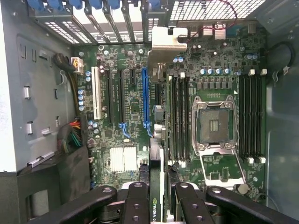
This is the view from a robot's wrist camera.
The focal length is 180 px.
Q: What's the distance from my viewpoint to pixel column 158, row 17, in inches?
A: 8.2 in
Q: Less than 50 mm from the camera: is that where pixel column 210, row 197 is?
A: nope
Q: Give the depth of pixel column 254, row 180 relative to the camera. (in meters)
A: 0.324 m
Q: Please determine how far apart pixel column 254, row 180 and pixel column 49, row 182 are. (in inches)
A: 12.8 in
